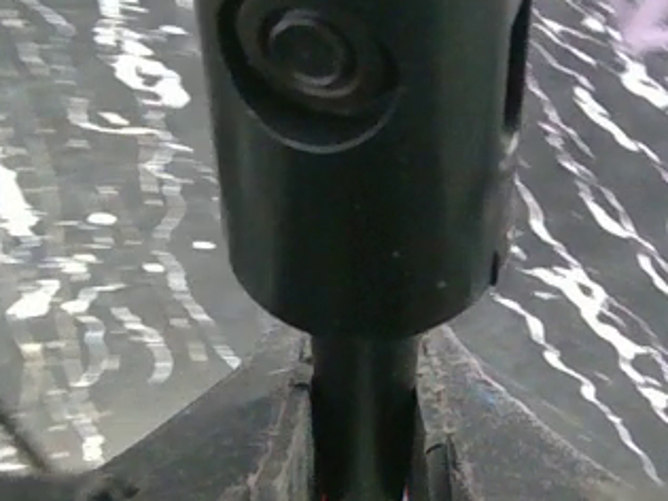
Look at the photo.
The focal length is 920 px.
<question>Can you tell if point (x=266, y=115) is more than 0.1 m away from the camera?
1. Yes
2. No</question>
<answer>2</answer>
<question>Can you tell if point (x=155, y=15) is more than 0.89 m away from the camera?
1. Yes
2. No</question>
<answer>2</answer>
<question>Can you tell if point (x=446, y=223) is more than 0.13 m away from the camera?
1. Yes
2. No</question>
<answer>2</answer>
